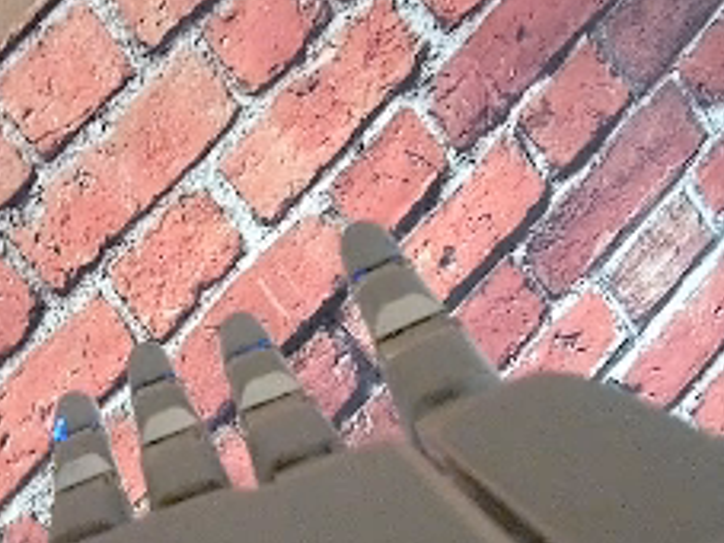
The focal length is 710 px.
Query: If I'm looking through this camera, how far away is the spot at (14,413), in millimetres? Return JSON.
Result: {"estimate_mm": 432}
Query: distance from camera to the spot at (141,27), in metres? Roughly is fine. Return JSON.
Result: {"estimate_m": 0.48}
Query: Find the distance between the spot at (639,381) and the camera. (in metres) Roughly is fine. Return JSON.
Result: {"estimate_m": 0.68}
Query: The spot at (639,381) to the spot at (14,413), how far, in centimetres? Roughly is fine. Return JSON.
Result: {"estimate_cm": 50}
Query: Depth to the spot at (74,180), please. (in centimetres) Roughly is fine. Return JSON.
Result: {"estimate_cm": 45}
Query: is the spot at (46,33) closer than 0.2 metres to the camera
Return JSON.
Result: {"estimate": false}
